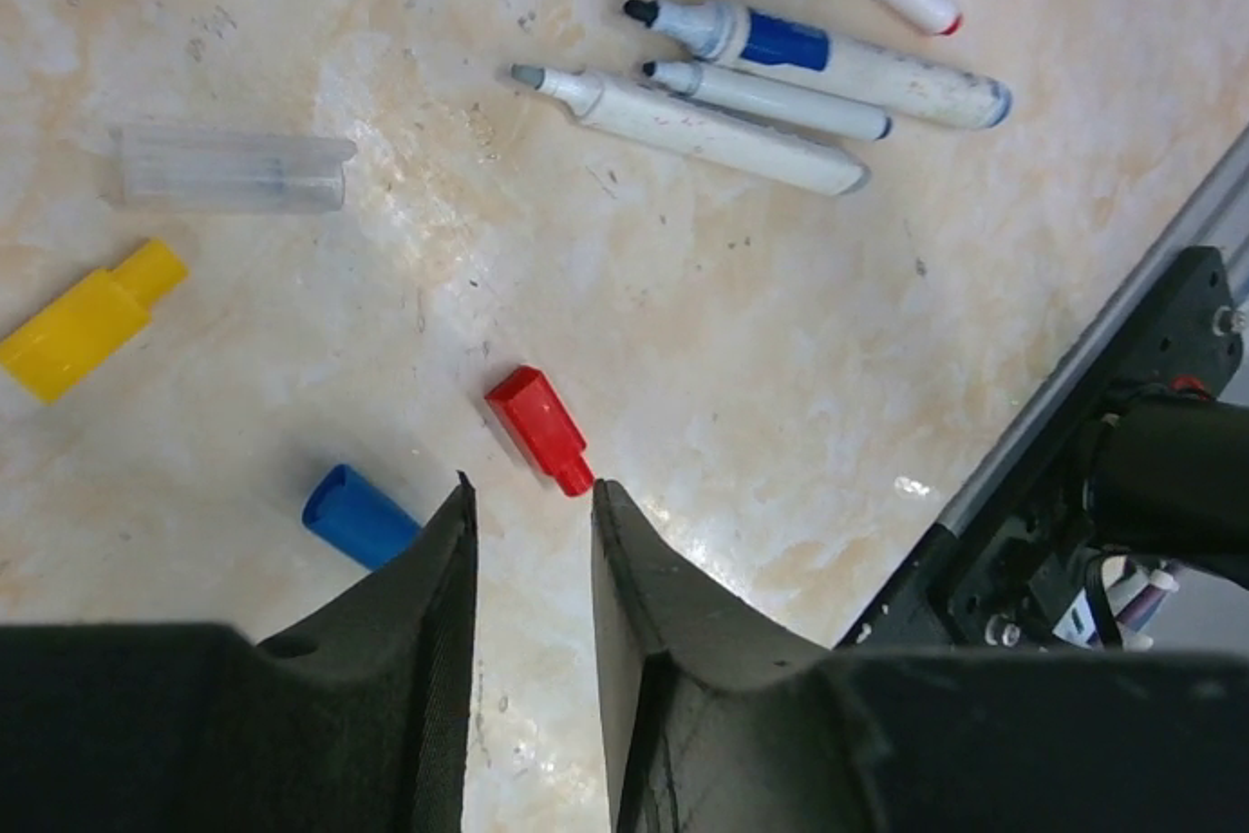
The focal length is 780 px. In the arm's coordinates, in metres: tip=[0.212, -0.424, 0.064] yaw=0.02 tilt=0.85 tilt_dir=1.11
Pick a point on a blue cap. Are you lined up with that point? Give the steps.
Blue cap: pixel (355, 517)
Spot straight below the gripper: (454, 457)
Offset right in the picture ≈ -0.027 m
Offset up in the picture ≈ -0.008 m
Picture right, in the arm's axes = (cos(yaw), sin(yaw)) = (cos(0.02), sin(0.02)) = (1.000, 0.020)
Picture up, in the arm's axes = (-sin(yaw), cos(yaw)) = (-0.020, 1.000)
Move = offset right × picture right + offset up × picture up = -0.027 × (1.000, 0.020) + (-0.008) × (-0.020, 1.000) = (-0.027, -0.009) m
New position = tip + move = (0.212, -0.424) + (-0.027, -0.009) = (0.185, -0.433) m
Distance to move = √((-0.027)² + (-0.009)²) = 0.028 m
Lined up (within 0.02 m)? 0.028 ≥ 0.02, so no
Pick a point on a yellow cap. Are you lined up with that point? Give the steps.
Yellow cap: pixel (94, 318)
Spot straight below the gripper: (454, 457)
Offset right in the picture ≈ -0.073 m
Offset up in the picture ≈ 0.034 m
Picture right, in the arm's axes = (cos(yaw), sin(yaw)) = (cos(0.02), sin(0.02)) = (1.000, 0.020)
Picture up, in the arm's axes = (-sin(yaw), cos(yaw)) = (-0.020, 1.000)
Move = offset right × picture right + offset up × picture up = -0.073 × (1.000, 0.020) + 0.034 × (-0.020, 1.000) = (-0.074, 0.033) m
New position = tip + move = (0.212, -0.424) + (-0.074, 0.033) = (0.138, -0.391) m
Distance to move = √((-0.074)² + 0.033²) = 0.081 m
Lined up (within 0.02 m)? 0.081 ≥ 0.02, so no
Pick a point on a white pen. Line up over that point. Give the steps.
White pen: pixel (620, 109)
Spot straight below the gripper: (454, 457)
Offset right in the picture ≈ 0.037 m
Offset up in the picture ≈ 0.081 m
Picture right, in the arm's axes = (cos(yaw), sin(yaw)) = (cos(0.02), sin(0.02)) = (1.000, 0.020)
Picture up, in the arm's axes = (-sin(yaw), cos(yaw)) = (-0.020, 1.000)
Move = offset right × picture right + offset up × picture up = 0.037 × (1.000, 0.020) + 0.081 × (-0.020, 1.000) = (0.035, 0.082) m
New position = tip + move = (0.212, -0.424) + (0.035, 0.082) = (0.247, -0.342) m
Distance to move = √(0.035² + 0.082²) = 0.089 m
Lined up before the move (within 0.02 m)? 0.089 ≥ 0.02, so no
